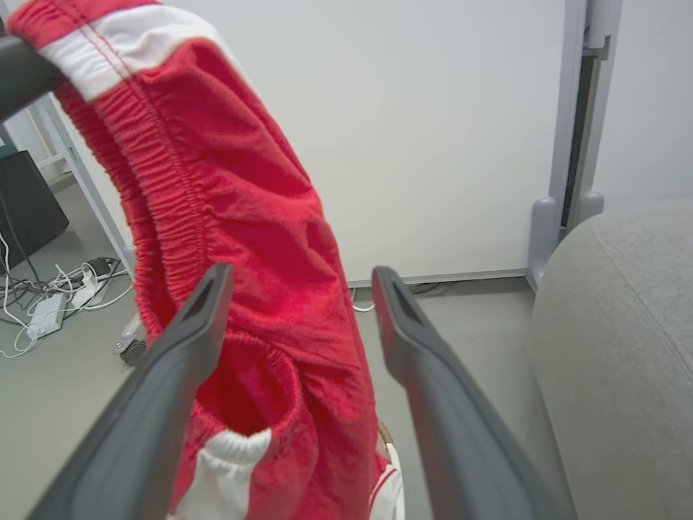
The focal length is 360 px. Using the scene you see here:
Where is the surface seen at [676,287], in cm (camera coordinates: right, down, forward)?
(27.7, 2.3, 31.7)

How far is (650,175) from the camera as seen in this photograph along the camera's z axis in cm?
66.7

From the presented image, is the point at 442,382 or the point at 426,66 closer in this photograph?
the point at 442,382

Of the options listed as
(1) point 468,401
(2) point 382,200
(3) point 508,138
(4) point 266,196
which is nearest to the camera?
(1) point 468,401

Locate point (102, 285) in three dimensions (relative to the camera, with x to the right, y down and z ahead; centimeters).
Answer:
(-84.2, 8.9, 112.5)

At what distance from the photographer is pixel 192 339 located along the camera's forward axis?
0.076m

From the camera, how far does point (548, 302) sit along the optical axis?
1.580 feet

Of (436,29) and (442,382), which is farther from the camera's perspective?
(436,29)

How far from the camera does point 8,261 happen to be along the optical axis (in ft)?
4.590

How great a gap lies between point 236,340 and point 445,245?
702 mm

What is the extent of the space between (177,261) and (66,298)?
140.5 cm

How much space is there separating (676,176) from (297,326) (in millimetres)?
819

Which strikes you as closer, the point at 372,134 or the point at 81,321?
the point at 372,134

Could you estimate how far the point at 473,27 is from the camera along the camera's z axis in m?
0.562

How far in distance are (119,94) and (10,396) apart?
3.704 ft

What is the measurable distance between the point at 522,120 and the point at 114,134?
0.677 metres

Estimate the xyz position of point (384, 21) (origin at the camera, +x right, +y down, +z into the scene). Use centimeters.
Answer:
(6.0, -38.1, 56.3)

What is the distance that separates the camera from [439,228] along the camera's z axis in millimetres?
758

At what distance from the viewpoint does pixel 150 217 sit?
11.7cm

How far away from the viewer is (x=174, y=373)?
0.225ft

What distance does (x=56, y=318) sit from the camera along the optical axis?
1019 mm

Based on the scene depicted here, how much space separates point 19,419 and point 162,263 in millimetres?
1004

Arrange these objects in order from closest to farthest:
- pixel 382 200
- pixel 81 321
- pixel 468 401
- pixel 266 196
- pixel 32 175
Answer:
pixel 468 401 → pixel 266 196 → pixel 382 200 → pixel 81 321 → pixel 32 175
